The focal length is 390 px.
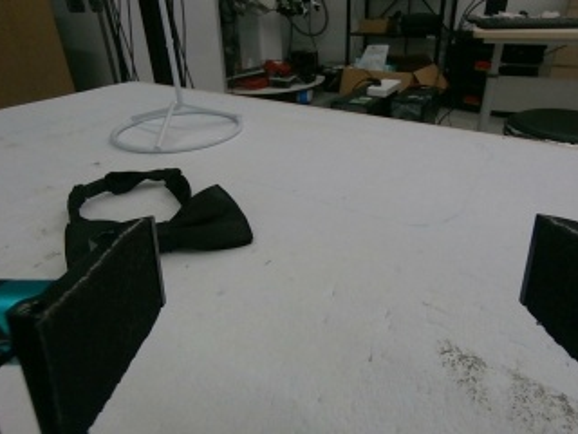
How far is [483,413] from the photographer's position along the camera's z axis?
13.6 cm

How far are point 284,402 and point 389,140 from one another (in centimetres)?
29.1

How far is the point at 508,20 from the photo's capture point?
126.2 cm

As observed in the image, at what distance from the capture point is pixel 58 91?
1.91 metres

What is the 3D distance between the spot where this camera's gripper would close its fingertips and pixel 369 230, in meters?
0.13

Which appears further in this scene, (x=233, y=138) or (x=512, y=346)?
(x=233, y=138)

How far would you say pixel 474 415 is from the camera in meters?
0.14

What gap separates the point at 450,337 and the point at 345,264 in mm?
66

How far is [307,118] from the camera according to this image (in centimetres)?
45.2

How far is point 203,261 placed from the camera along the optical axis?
0.22 m

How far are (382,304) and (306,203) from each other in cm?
10.9

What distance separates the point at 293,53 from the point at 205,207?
3.42 meters

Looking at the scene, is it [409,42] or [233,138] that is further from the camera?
[409,42]

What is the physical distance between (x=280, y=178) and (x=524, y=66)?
2.37 m

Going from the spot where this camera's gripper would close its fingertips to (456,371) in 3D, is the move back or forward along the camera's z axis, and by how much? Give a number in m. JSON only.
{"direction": "forward", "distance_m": 0.039}

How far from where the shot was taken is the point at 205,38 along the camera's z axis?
2.19 m

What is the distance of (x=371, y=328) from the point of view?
0.566 ft

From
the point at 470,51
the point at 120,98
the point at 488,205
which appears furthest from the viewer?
the point at 470,51

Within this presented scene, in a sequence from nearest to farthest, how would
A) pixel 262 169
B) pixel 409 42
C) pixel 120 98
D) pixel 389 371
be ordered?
1. pixel 389 371
2. pixel 262 169
3. pixel 120 98
4. pixel 409 42

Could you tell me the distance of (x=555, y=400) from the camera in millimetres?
138

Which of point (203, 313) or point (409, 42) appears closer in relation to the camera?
point (203, 313)

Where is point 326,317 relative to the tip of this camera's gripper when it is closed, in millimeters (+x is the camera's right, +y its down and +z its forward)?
(5, 40, 68)

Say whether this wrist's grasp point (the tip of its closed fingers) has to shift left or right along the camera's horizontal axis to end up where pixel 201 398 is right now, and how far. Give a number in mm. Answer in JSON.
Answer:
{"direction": "left", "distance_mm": 44}

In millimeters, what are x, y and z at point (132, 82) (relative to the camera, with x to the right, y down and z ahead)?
(-264, -228, 670)

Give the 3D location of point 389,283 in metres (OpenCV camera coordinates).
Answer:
(0.051, 0.033, 0.198)

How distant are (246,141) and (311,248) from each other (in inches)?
7.74

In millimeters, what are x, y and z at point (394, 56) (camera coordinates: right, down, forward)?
(738, -1116, 2713)
